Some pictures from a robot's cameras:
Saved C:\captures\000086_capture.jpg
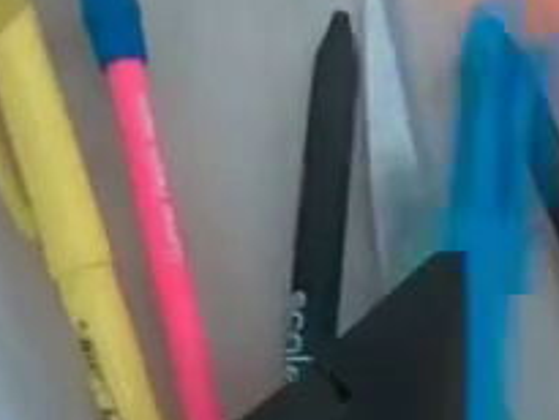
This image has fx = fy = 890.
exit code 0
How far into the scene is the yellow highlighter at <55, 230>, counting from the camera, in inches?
~7.1 inches
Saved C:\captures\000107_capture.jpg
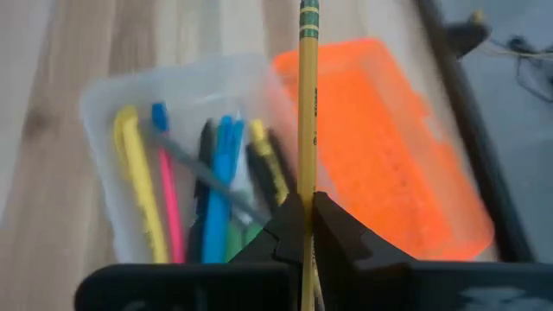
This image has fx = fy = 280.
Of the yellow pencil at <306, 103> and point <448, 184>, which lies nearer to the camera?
the yellow pencil at <306, 103>
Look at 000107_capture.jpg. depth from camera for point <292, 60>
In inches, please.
~9.3 inches
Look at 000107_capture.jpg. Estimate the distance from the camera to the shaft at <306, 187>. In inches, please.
~4.1 inches
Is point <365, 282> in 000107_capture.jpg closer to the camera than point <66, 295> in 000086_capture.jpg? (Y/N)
Y
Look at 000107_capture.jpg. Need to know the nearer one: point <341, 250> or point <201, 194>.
point <341, 250>
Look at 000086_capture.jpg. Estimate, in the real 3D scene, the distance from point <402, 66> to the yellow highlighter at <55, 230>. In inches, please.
~3.1 inches
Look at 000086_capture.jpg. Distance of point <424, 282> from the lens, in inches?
~3.8 inches
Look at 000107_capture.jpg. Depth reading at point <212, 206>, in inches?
~7.2 inches
